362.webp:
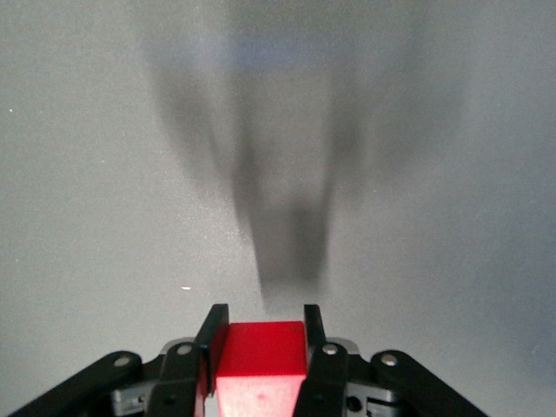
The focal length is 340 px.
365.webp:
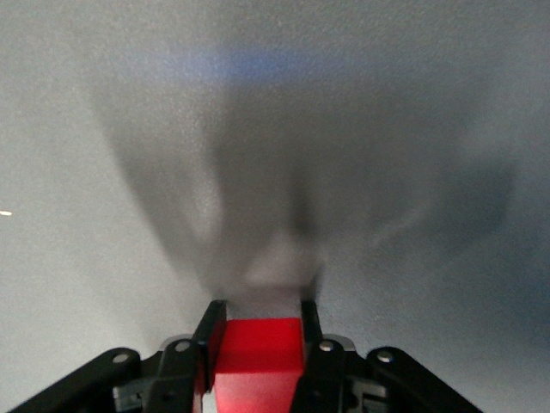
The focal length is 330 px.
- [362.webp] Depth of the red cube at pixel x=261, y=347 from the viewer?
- 136 mm
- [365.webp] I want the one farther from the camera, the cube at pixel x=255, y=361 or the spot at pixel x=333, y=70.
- The cube at pixel x=255, y=361
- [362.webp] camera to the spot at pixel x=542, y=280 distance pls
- 213 mm
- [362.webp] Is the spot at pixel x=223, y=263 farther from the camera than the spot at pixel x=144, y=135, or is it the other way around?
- The spot at pixel x=223, y=263
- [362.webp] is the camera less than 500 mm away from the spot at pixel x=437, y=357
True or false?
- True
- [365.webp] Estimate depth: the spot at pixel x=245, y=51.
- 94 mm
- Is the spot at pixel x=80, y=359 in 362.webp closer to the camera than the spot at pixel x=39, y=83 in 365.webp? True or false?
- False
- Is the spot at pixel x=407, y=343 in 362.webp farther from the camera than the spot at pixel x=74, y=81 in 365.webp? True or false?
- True
